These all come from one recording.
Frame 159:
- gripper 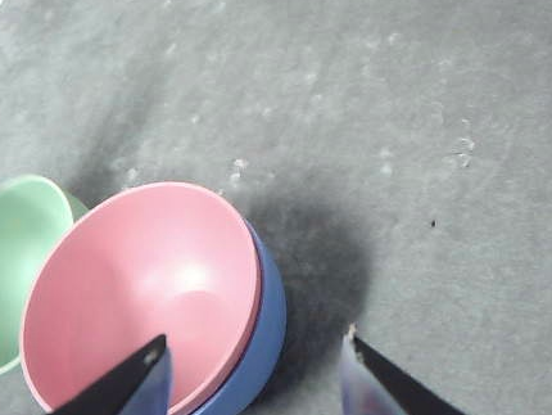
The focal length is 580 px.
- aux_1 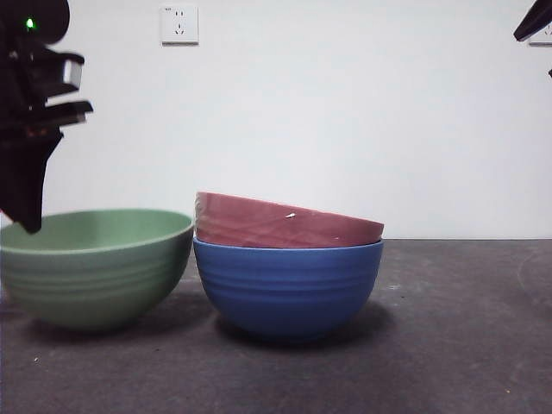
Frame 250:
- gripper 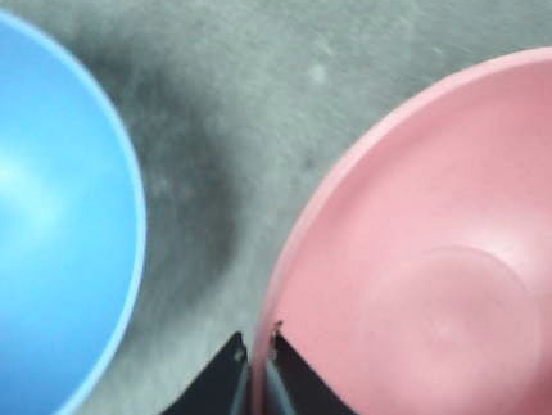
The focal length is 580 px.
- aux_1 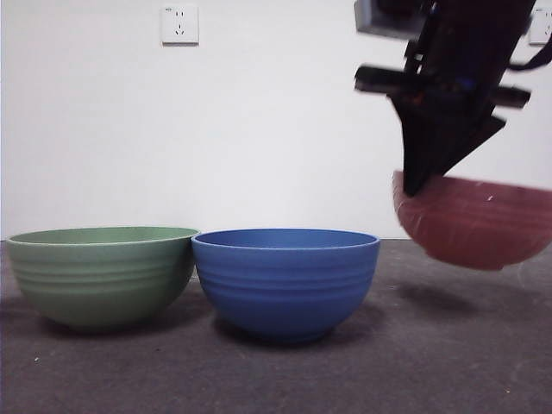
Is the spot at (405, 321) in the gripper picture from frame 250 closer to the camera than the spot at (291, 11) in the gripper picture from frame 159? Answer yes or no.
Yes
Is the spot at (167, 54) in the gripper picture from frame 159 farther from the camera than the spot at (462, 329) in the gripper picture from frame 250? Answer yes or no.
Yes
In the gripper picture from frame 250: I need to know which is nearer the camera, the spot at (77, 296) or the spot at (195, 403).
The spot at (195, 403)
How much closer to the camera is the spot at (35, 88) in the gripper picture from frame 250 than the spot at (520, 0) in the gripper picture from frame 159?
8.0 in
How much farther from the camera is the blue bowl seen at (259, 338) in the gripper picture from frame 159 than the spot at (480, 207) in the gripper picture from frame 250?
5.0 in
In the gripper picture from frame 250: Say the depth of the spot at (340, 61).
10.6 in
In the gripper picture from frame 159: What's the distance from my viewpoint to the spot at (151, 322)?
15.5 in
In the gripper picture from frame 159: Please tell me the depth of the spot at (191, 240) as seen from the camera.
15.2 in
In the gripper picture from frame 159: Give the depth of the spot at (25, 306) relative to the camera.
13.5 in
